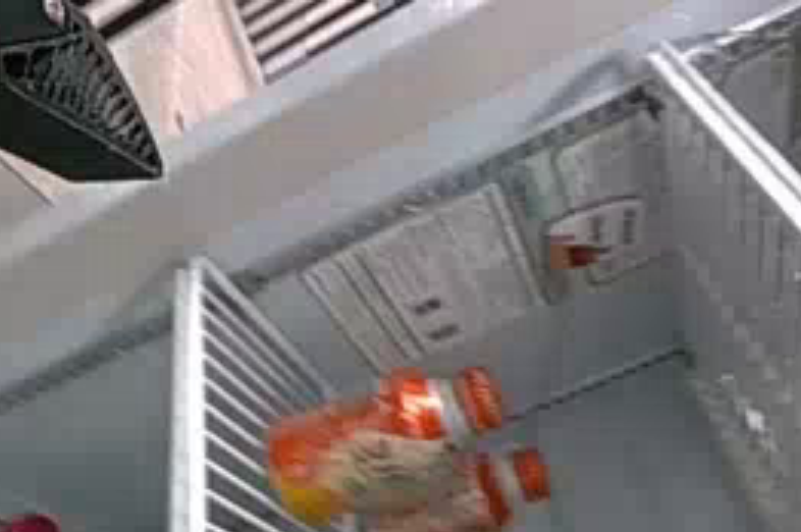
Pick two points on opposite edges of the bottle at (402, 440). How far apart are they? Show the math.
Physical size ~ 12.8 cm
Opposite edges: (281, 493), (500, 398)
Size in pixels = sqrt((500 - 281)**2 + (493 - 398)**2) = 239 px
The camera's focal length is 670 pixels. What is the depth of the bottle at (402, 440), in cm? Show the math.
Distance = focal length * physical size / size in pixels = 670 * 12.8 / 239 = 35.9 cm
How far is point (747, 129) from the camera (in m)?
0.288
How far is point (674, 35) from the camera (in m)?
0.359
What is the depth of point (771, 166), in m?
0.271
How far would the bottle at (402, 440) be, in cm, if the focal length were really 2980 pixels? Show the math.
Distance = focal length * physical size / size in pixels = 2980 * 12.8 / 239 = 159.6 cm
